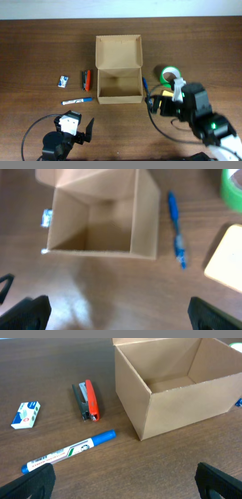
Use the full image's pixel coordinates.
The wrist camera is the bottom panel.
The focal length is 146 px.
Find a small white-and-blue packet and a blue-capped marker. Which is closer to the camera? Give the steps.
Small white-and-blue packet: pixel (25, 415), depth ≈ 25.1 cm
Blue-capped marker: pixel (68, 451), depth ≈ 21.3 cm
Comparison: 21.3 < 25.1
Closer: blue-capped marker
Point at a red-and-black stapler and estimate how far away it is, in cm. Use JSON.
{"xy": [88, 400], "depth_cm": 27.0}
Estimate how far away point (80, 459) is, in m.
0.220
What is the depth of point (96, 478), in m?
0.204
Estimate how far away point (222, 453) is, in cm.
23.4
